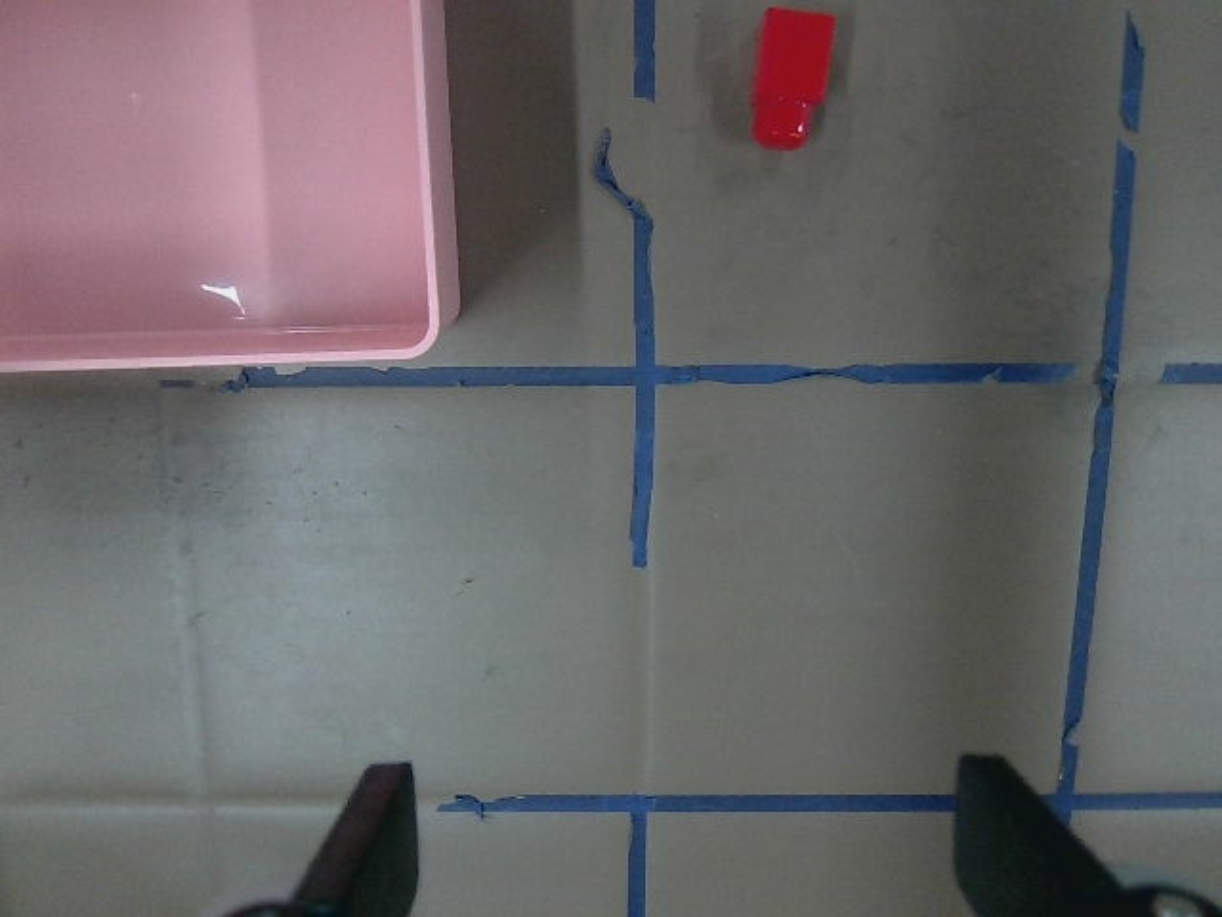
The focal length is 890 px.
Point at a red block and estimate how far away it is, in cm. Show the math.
Location: (791, 73)
Edges: (755, 75), (827, 84)
Apparent size = sqrt((827 - 755)**2 + (84 - 75)**2) = 73 px
Real size ~ 3.3 cm
Distance from the camera = focal length * real size / apparent size = 890 * 3.3 / 73 = 40.2 cm
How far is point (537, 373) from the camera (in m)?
0.46
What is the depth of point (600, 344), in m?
0.45
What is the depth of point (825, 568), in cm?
47.4
